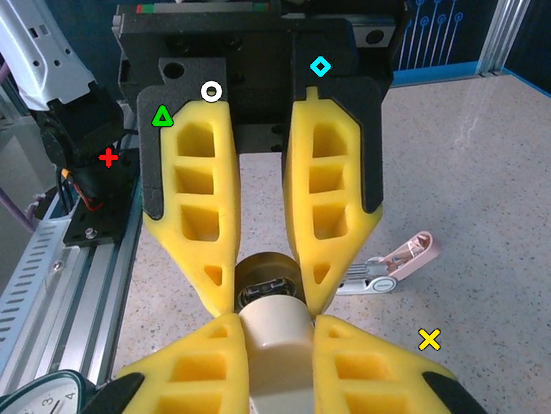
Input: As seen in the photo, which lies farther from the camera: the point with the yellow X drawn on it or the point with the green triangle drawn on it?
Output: Comparing how far the point with the yellow X drawn on it and the point with the green triangle drawn on it are from the camera, the farther is the point with the yellow X drawn on it.
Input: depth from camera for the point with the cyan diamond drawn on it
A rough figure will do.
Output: The camera is separated from the point with the cyan diamond drawn on it by 10 centimetres.
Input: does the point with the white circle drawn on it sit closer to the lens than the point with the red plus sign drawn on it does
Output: Yes.
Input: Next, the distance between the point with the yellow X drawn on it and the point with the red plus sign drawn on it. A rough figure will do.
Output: As the crow flies, the point with the yellow X drawn on it to the point with the red plus sign drawn on it is 41 centimetres.
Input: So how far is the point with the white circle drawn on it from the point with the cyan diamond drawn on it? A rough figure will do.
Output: In the real scene, the point with the white circle drawn on it and the point with the cyan diamond drawn on it are separated by 3 centimetres, point to point.
